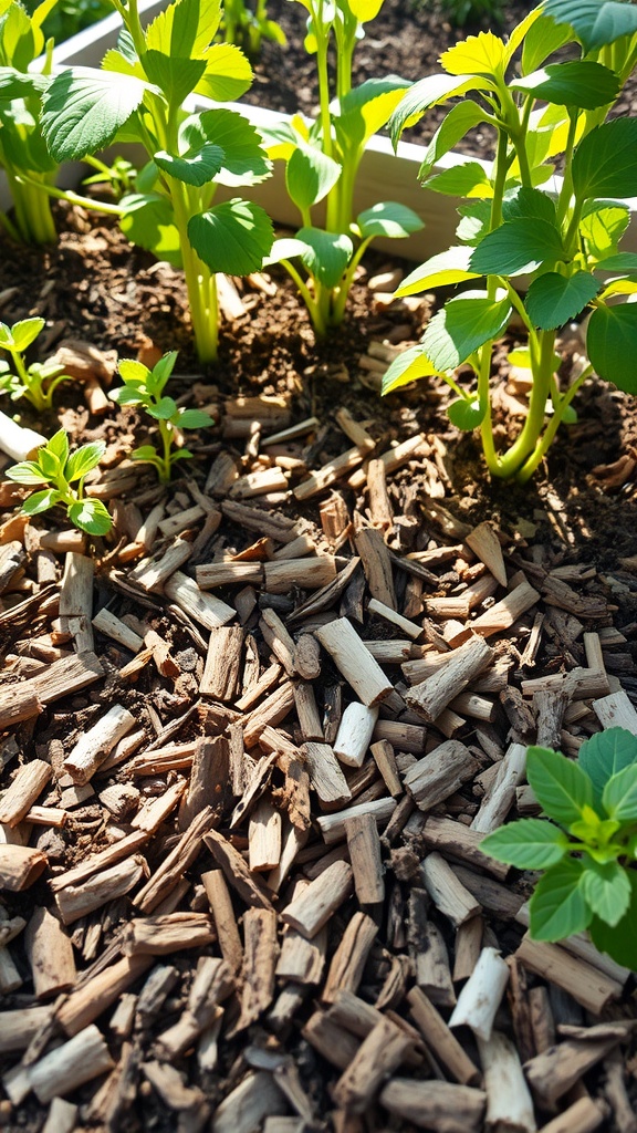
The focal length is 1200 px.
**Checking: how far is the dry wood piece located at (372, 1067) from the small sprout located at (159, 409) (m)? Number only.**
0.438

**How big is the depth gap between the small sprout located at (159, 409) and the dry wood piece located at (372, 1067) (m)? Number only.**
0.218

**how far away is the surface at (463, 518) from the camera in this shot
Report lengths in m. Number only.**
0.856

